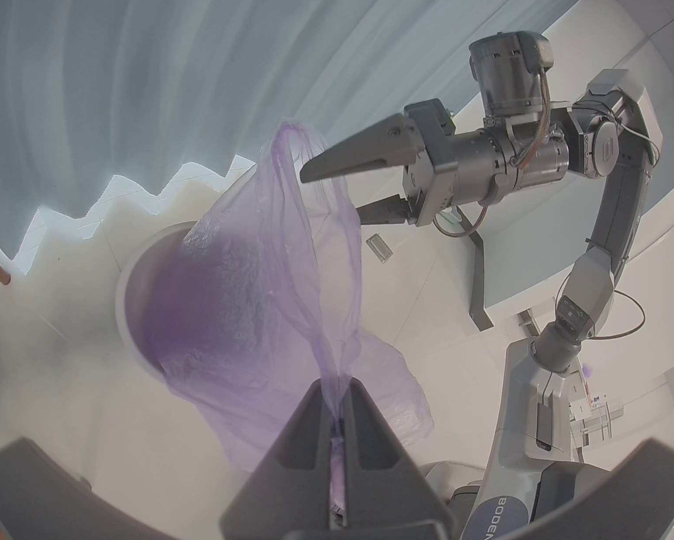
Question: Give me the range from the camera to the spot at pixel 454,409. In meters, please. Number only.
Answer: 0.765

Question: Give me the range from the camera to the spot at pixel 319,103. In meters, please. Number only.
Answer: 0.605

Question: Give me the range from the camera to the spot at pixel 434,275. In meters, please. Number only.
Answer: 1.146

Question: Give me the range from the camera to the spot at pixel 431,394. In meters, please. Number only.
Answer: 0.731

